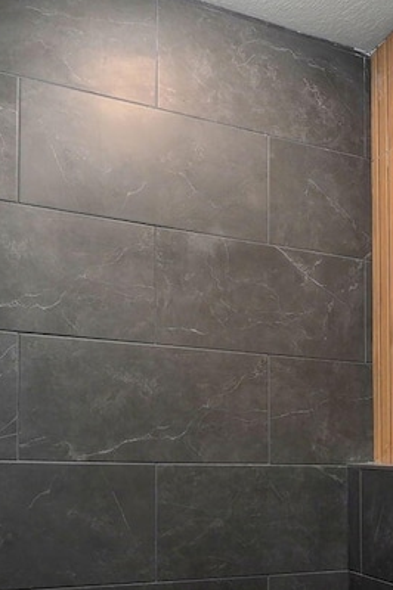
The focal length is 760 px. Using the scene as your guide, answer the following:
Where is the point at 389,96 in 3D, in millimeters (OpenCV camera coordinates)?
(574, -583, 2271)

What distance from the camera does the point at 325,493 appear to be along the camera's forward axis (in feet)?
6.92

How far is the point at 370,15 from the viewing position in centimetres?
222

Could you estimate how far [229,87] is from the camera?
7.24 feet

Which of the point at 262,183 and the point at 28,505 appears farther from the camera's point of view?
the point at 262,183

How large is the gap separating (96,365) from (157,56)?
85cm

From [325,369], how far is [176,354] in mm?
455

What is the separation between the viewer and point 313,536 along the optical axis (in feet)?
6.81

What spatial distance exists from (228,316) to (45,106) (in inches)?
27.6

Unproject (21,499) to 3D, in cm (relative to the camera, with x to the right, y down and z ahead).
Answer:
(-41, 49, 182)

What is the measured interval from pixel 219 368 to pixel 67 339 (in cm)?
41

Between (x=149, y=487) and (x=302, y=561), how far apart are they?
0.50 m

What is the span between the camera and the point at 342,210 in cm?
227

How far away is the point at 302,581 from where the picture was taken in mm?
2044

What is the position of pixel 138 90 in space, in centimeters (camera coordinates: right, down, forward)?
(-15, -53, 210)

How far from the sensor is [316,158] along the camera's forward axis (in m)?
2.27

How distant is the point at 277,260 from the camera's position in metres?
2.16

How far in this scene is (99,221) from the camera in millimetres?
2004

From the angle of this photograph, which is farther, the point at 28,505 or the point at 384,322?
the point at 384,322

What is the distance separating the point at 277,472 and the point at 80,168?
0.96m
